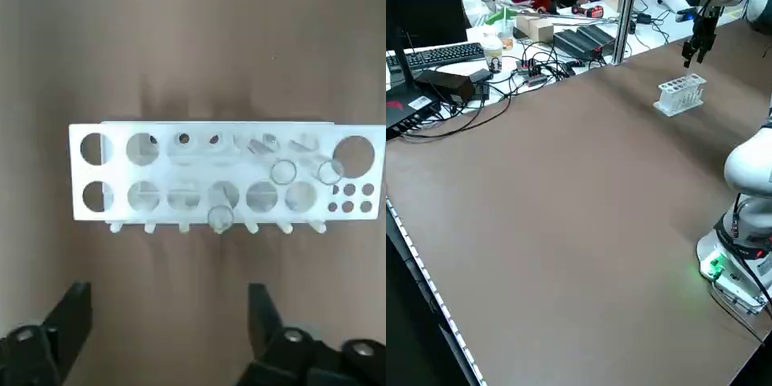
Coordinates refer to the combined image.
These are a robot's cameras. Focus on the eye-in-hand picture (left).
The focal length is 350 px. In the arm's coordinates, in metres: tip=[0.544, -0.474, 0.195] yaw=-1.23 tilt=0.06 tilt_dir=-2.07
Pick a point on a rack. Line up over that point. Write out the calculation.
Rack: pixel (239, 171)
Spot straight below the gripper: (175, 227)
Error right in the image ≈ 0.045 m
Error up in the image ≈ 0.040 m
Image right, in the arm's axes = (cos(yaw), sin(yaw)) = (cos(-1.23), sin(-1.23)) = (0.334, -0.942)
Image up, in the arm's axes = (-sin(yaw), cos(yaw)) = (0.942, 0.334)
Move = error right · image right + error up · image up = 0.045 · (0.334, -0.942) + 0.040 · (0.942, 0.334) = (0.053, -0.029) m
Target = tip + move = (0.544, -0.474) + (0.053, -0.029) = (0.597, -0.503) m
Length of the move = √(0.053² + (-0.029)²) = 0.060 m
Lined up already (within 0.02 m)? 0.060 ≥ 0.02, so no
